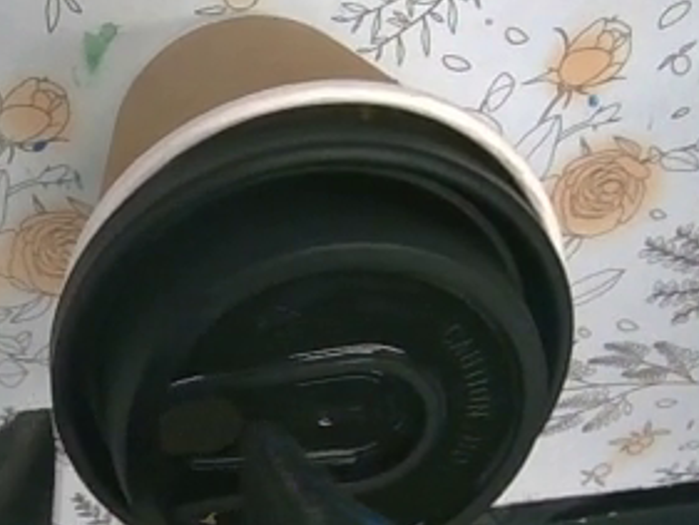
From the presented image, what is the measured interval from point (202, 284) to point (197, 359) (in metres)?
0.01

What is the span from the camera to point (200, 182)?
0.453 feet

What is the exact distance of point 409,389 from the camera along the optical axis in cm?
15.3

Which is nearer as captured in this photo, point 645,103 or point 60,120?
point 60,120

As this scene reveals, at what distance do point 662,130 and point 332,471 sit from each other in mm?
162

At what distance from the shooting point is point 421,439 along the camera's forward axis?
15.9 centimetres

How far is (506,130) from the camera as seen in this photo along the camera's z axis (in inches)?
10.53

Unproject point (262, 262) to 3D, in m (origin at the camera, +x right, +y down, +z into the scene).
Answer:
(-0.012, 0.000, 0.134)

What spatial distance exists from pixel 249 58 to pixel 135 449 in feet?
0.28

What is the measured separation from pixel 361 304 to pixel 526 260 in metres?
0.03

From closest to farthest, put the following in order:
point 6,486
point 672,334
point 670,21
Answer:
point 6,486
point 670,21
point 672,334

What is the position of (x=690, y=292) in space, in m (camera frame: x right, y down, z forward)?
(0.098, 0.009, 0.310)

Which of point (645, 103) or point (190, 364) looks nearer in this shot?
point (190, 364)

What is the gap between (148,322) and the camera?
0.14m

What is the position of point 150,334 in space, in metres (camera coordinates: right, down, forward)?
(-0.028, 0.010, 0.138)

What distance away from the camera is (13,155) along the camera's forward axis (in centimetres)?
23.6

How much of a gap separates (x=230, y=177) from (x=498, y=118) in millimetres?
140

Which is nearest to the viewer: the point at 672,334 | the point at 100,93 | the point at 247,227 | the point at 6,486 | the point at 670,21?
the point at 6,486

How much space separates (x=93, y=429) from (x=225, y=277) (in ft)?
0.12

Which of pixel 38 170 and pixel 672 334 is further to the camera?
pixel 672 334

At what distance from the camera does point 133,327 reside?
14.1 cm

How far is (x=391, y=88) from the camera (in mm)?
152

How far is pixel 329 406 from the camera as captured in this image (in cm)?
15.2
